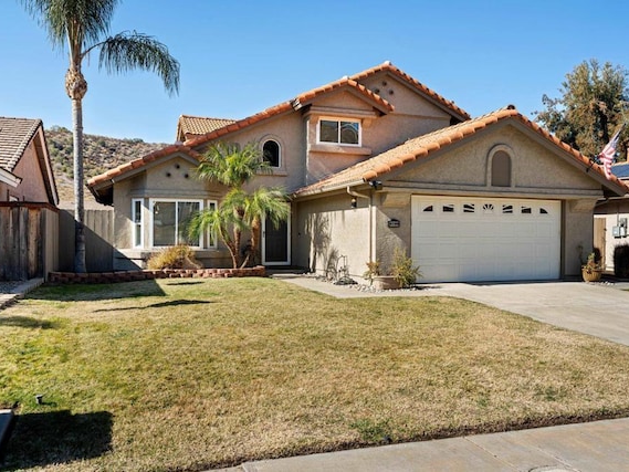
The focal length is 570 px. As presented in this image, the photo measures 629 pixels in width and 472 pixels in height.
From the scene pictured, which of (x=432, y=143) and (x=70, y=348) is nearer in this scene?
(x=70, y=348)

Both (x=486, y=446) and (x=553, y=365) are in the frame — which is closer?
(x=486, y=446)

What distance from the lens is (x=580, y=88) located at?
131 ft

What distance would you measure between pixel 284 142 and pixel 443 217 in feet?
23.2

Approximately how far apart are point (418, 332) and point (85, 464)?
580cm

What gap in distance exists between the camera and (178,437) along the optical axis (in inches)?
189

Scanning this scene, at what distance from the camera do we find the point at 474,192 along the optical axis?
15864 millimetres

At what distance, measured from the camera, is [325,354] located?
7.48m

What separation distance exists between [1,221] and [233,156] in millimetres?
6972

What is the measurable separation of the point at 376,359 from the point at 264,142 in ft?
46.1

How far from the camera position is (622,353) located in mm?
7797

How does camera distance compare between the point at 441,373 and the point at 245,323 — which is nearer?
the point at 441,373

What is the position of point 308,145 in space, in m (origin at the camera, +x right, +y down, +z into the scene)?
(-0.19, -3.23, 20.24)

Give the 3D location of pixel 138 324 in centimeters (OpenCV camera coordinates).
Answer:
(-279, 141, 907)

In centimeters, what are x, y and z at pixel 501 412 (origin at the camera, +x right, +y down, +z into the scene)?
(182, 172, 549)

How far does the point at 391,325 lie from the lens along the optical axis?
952 centimetres

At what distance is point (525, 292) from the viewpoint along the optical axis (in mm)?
14239

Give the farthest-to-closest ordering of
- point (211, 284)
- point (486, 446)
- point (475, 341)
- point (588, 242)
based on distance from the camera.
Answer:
point (588, 242), point (211, 284), point (475, 341), point (486, 446)

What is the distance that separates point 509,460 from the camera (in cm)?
452

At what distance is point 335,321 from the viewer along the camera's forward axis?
32.0 ft

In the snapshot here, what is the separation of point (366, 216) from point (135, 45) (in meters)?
8.86

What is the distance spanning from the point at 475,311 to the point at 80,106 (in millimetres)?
13100

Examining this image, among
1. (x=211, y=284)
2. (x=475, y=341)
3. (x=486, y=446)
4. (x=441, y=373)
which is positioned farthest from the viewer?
(x=211, y=284)
